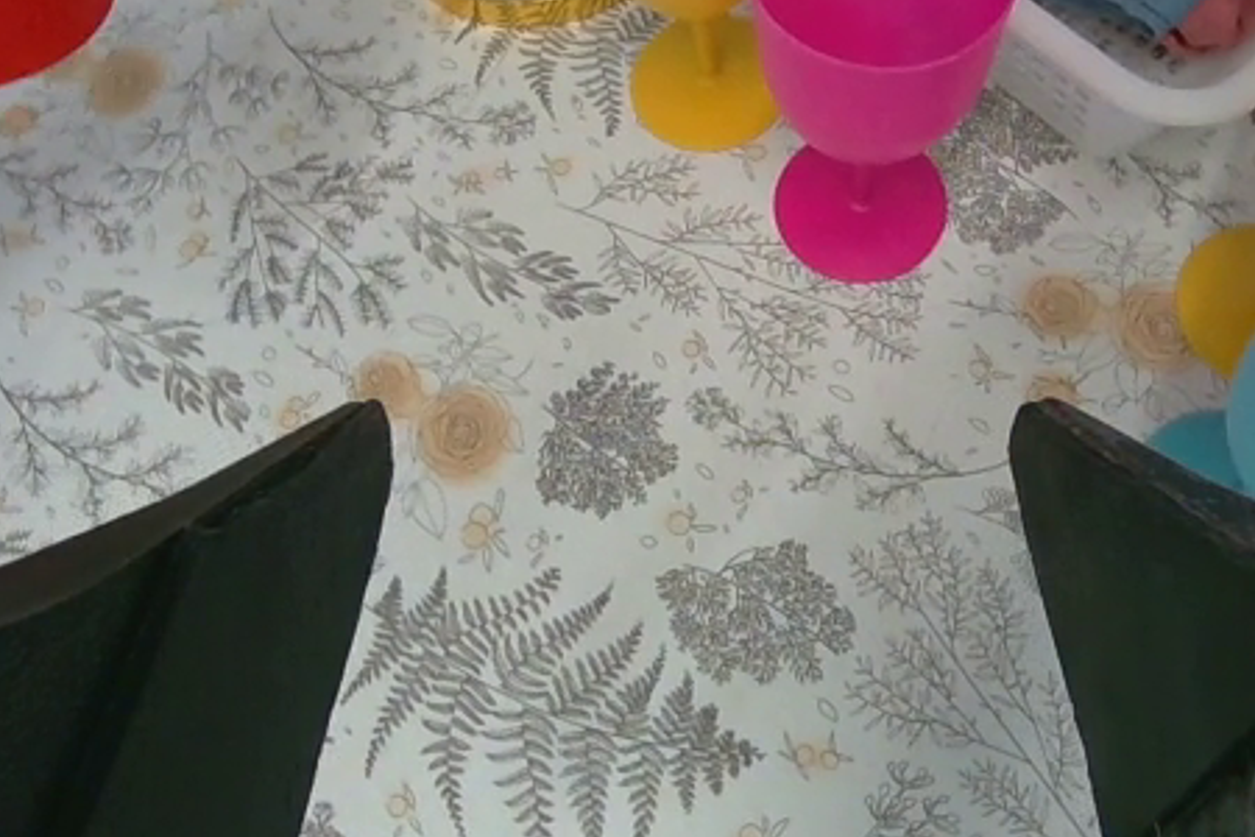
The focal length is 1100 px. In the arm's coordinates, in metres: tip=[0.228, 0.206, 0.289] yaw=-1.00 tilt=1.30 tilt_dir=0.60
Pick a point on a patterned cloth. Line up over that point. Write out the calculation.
Patterned cloth: pixel (743, 693)
Where the gripper would land: (780, 645)
Error right in the picture ≈ -0.014 m
Error up in the picture ≈ -0.017 m
Picture right, in the arm's axes = (cos(yaw), sin(yaw)) = (cos(-1.00), sin(-1.00)) = (0.540, -0.841)
Picture up, in the arm's axes = (-sin(yaw), cos(yaw)) = (0.841, 0.540)
Move = error right × picture right + error up × picture up = -0.014 × (0.540, -0.841) + (-0.017) × (0.841, 0.540) = (-0.022, 0.003) m
Target = tip + move = (0.228, 0.206) + (-0.022, 0.003) = (0.206, 0.209) m
Length of the move = √((-0.022)² + 0.003²) = 0.022 m
Lined up to begin with (within 0.02 m)? 0.022 ≥ 0.02, so no
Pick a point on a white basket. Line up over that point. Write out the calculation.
White basket: pixel (1103, 87)
Where the gripper would land: (780, 645)
Error right in the picture ≈ 0.118 m
Error up in the picture ≈ 0.168 m
Picture right, in the arm's axes = (cos(yaw), sin(yaw)) = (cos(-1.00), sin(-1.00)) = (0.540, -0.841)
Picture up, in the arm's axes = (-sin(yaw), cos(yaw)) = (0.841, 0.540)
Move = error right × picture right + error up × picture up = 0.118 × (0.540, -0.841) + 0.168 × (0.841, 0.540) = (0.205, -0.009) m
Target = tip + move = (0.228, 0.206) + (0.205, -0.009) = (0.433, 0.197) m
Length of the move = √(0.205² + (-0.009)²) = 0.205 m
Lined up to begin with (within 0.02 m)? 0.205 ≥ 0.02, so no
